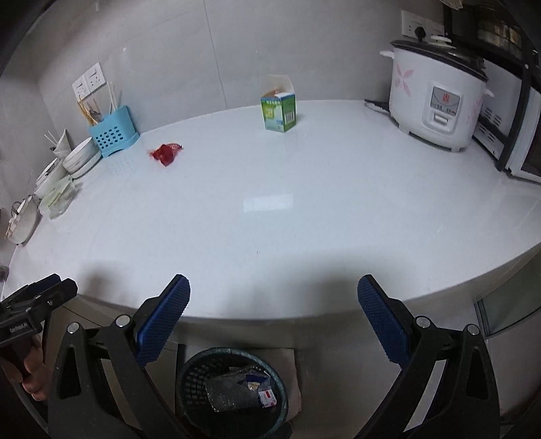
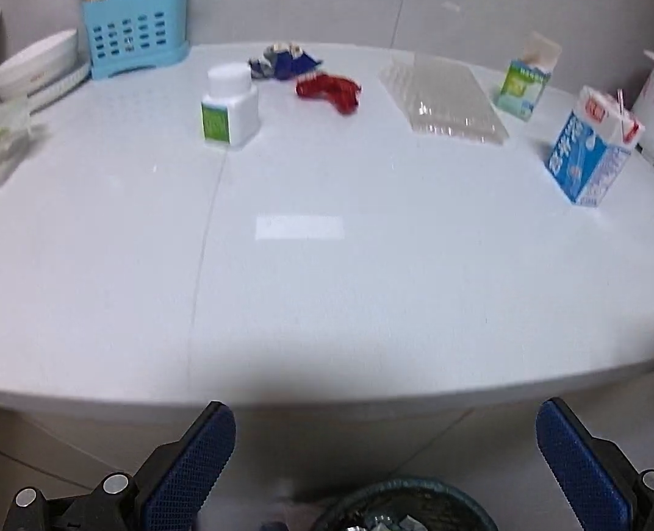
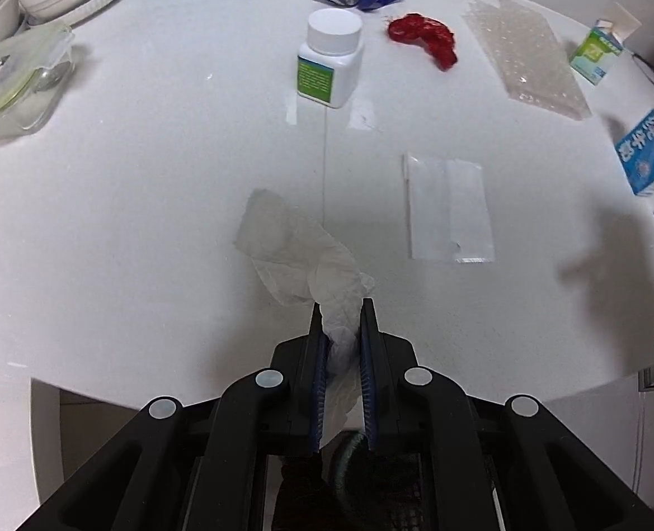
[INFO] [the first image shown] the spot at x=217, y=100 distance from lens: 20 inches.
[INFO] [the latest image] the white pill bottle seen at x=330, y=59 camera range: 8 inches.
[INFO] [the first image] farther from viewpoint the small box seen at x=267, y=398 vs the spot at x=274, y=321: The small box seen at x=267, y=398.
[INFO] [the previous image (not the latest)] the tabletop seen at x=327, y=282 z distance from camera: 9 inches.
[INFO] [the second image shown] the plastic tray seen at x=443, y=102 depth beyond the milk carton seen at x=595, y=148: 4 inches.
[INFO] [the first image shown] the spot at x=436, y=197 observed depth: 10 inches.
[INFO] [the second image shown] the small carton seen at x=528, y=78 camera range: 15 inches.
